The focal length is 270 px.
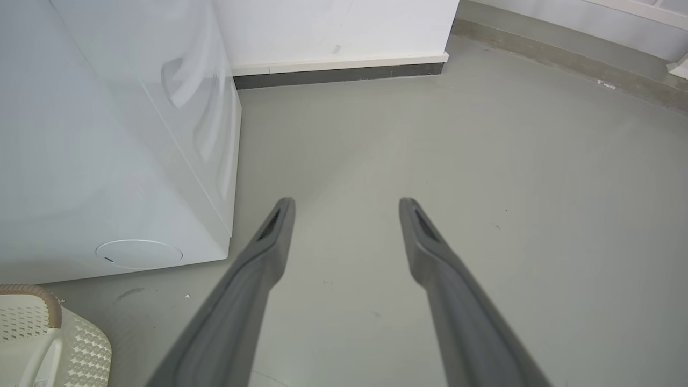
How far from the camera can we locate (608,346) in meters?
0.426

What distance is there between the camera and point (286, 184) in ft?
2.027

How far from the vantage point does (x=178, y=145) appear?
0.326 meters

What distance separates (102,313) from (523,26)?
1.671 meters

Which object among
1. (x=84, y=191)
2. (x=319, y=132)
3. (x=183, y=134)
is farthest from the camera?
(x=319, y=132)

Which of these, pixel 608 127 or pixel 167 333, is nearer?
pixel 167 333

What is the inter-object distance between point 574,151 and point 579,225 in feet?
0.874

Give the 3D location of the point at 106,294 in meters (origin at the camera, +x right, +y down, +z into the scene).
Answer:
(-0.411, 0.182, 0.448)

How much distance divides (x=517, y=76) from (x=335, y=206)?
0.885 meters

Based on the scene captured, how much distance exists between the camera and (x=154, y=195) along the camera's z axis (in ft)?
1.007

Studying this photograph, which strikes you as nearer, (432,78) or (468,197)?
(468,197)

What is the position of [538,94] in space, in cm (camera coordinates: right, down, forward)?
(67.5, -33.1, 89.1)

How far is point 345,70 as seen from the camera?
859mm

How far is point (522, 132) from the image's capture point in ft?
2.501

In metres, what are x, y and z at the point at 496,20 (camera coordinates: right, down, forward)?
(0.689, -0.759, 1.152)

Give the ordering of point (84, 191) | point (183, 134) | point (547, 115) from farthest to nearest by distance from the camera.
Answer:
point (547, 115)
point (183, 134)
point (84, 191)

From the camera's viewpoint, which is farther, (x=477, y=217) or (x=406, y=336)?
(x=477, y=217)

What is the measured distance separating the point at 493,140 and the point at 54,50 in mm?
843

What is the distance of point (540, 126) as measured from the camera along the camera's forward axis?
0.784 meters

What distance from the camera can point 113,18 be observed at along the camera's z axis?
0.222 m

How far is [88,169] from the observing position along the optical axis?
0.258 metres

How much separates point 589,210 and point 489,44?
84.6 centimetres

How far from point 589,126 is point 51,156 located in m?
1.188
